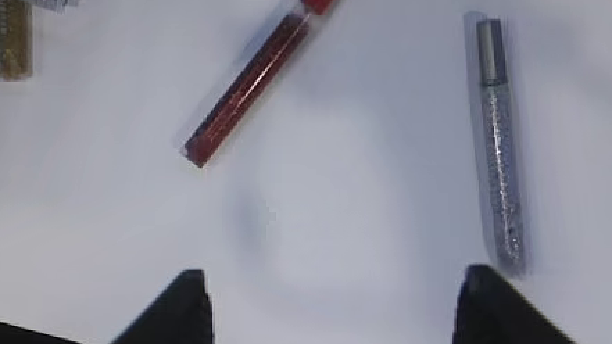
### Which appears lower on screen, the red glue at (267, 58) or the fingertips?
The fingertips.

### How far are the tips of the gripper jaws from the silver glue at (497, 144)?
234 mm.

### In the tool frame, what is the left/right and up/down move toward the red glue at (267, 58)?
Left 27 mm / down 29 mm.

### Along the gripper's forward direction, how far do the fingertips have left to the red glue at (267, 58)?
228 mm.

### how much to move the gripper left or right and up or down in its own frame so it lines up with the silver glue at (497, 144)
Right 87 mm / down 68 mm.

